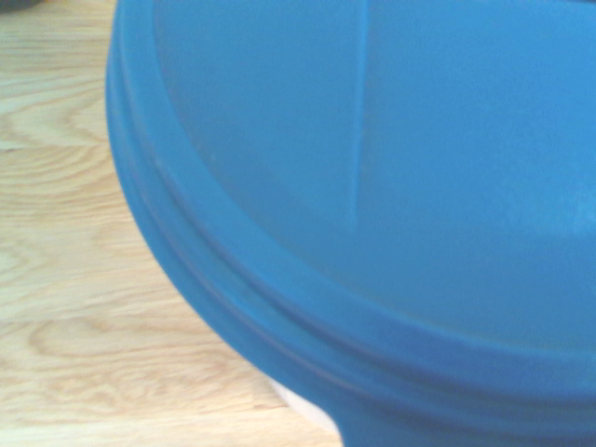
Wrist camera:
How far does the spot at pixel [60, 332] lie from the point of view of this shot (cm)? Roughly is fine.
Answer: 26 centimetres
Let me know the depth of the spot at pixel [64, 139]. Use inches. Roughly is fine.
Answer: 12 inches
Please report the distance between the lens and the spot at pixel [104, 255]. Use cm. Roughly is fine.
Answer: 28 centimetres
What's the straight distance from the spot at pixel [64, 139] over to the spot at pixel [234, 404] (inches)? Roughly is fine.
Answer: 7 inches
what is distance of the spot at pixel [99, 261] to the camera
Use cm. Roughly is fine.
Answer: 28 centimetres
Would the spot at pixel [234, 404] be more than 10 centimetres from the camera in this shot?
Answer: Yes
